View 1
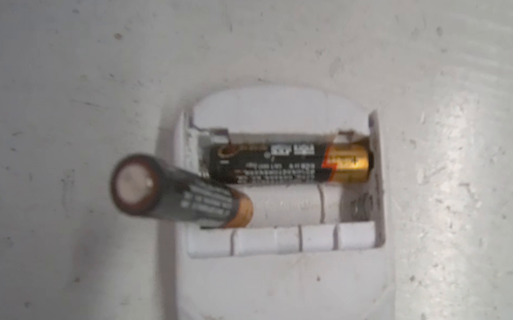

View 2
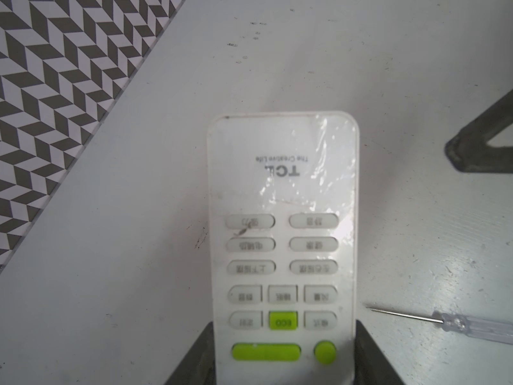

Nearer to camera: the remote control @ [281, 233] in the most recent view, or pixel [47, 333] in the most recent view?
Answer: Between the remote control @ [281, 233] in the most recent view and pixel [47, 333] in the most recent view, the one more in the foreground is the remote control @ [281, 233] in the most recent view.
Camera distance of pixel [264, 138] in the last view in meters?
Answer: The photo places pixel [264, 138] in the last view at a depth of 0.077 m.
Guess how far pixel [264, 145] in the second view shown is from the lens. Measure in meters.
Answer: Pixel [264, 145] in the second view shown sits 0.077 m from the camera.
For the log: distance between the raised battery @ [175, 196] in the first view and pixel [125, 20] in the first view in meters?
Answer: The Euclidean distance from the raised battery @ [175, 196] in the first view to pixel [125, 20] in the first view measures 0.073 m.
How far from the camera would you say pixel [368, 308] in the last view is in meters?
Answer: Seen from the camera, pixel [368, 308] in the last view lies at a depth of 0.206 m.
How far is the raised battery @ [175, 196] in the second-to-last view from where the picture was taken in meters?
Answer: The raised battery @ [175, 196] in the second-to-last view is at a depth of 0.064 m.
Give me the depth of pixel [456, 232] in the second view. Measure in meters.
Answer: Looking through the camera, pixel [456, 232] in the second view is about 0.208 m away.
